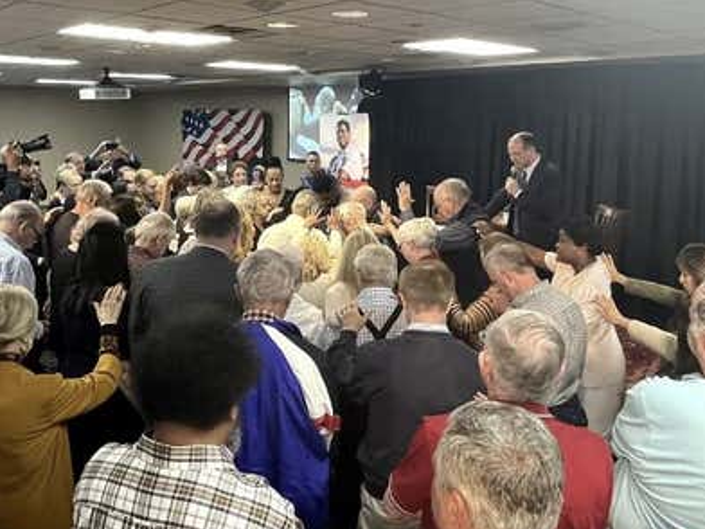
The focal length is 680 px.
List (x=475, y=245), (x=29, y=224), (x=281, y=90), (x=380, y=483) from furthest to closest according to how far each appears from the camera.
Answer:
1. (x=281, y=90)
2. (x=475, y=245)
3. (x=29, y=224)
4. (x=380, y=483)

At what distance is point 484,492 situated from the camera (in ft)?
3.45

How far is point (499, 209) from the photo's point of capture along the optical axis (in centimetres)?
583

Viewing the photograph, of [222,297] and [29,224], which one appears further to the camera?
[29,224]

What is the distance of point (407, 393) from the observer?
2.02 m

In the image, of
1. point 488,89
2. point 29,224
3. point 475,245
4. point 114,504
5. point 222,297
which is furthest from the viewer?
point 488,89

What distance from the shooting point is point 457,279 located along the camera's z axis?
171 inches

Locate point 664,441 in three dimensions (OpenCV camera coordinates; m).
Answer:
(0.68, 0.39, 1.56)

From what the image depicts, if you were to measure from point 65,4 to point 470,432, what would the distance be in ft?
12.2

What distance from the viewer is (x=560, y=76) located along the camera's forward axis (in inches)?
300

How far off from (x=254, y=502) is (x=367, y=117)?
859cm

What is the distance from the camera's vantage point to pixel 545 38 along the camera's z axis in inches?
213

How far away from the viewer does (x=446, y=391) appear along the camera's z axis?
201 cm

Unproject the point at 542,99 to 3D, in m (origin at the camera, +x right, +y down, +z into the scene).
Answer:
(2.09, -1.83, 7.87)

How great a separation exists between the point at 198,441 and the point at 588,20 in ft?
13.8

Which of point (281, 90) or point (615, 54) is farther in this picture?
point (281, 90)

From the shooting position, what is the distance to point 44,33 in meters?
4.96

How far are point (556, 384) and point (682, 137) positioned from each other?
5941mm

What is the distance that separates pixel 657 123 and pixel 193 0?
5004mm

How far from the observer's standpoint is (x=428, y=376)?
2016 millimetres

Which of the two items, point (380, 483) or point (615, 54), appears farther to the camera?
point (615, 54)

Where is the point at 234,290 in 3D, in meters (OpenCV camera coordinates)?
(-0.46, 0.10, 2.65)

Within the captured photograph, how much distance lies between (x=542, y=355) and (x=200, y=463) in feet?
2.78
